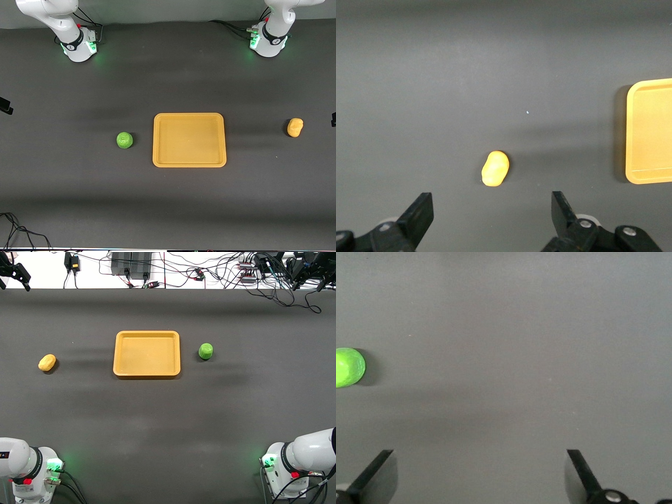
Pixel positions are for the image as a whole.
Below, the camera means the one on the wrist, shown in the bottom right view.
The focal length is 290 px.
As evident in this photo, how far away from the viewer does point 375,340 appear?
557mm

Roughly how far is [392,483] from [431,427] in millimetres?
469

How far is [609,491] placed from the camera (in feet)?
0.373

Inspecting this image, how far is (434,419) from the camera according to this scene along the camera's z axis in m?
0.602

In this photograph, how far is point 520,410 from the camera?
1.964 feet

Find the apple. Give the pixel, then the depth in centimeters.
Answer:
[342,367], 50.7 centimeters

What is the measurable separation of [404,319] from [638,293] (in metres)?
0.456

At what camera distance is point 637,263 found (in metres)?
0.527

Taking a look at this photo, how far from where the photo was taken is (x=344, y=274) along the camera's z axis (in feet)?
1.716

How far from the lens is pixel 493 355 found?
568mm

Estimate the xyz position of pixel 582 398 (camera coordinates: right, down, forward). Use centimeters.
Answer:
(16.1, 4.2, 59.5)

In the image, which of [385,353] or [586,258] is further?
[385,353]

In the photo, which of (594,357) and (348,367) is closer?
(348,367)

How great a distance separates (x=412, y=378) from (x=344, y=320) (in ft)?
0.577

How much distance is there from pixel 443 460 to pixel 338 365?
28.9cm

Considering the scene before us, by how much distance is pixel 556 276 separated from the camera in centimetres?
53.1

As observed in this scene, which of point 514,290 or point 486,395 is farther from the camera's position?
point 486,395

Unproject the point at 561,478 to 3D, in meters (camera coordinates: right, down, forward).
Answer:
(0.124, 0.219, 0.641)
